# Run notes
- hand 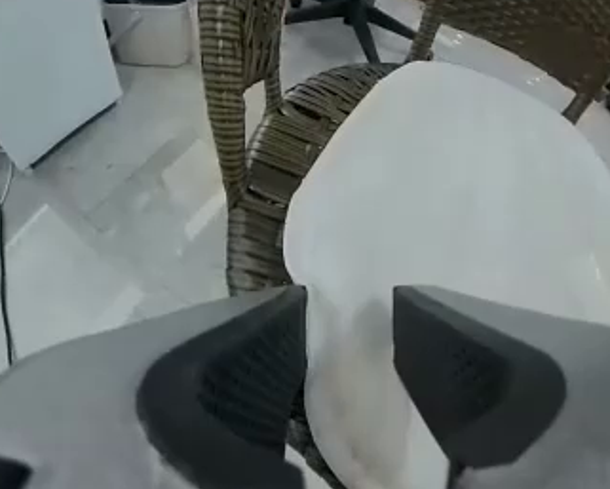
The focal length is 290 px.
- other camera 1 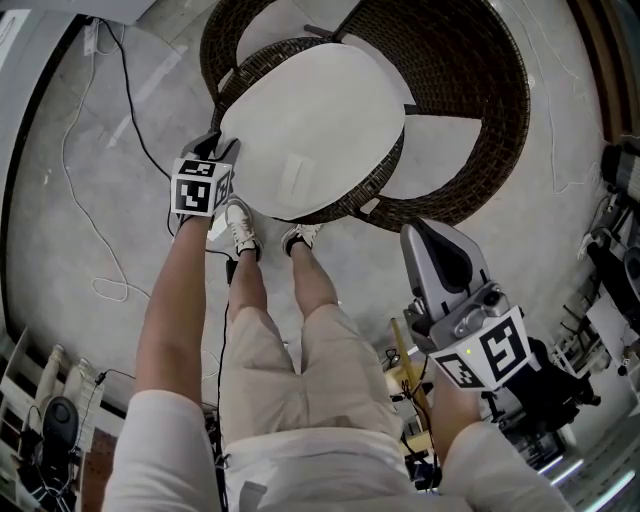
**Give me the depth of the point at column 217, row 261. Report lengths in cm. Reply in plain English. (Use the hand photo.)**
It's about 53.7 centimetres away.

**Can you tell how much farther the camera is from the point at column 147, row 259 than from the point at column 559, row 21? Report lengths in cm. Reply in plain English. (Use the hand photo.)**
33.8 centimetres more distance.

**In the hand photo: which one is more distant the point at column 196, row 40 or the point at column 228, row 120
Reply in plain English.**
My answer is the point at column 196, row 40.

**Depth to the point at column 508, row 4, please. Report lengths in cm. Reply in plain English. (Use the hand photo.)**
It's 19.3 centimetres away.

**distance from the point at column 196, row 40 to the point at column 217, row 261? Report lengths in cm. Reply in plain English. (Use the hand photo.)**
Best guess: 59.8 centimetres.

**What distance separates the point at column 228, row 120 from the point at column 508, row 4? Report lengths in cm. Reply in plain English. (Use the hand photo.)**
Estimated: 34.1 centimetres.

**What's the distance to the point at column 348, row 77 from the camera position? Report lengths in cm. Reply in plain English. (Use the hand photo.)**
The point at column 348, row 77 sits about 22.6 centimetres away.

